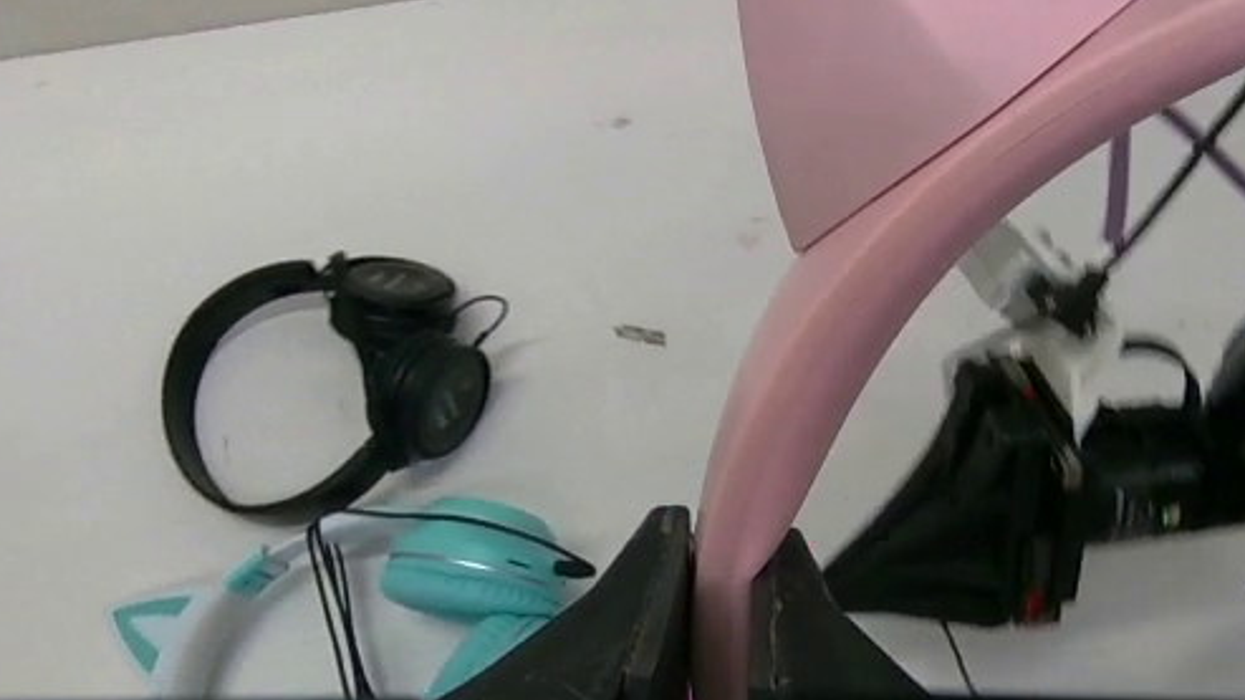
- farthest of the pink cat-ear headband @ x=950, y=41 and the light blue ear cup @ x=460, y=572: The light blue ear cup.
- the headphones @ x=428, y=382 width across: 17.0 cm.
